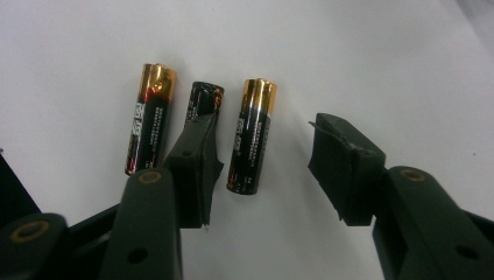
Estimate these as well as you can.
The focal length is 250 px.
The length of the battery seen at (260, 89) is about 5.1 centimetres.
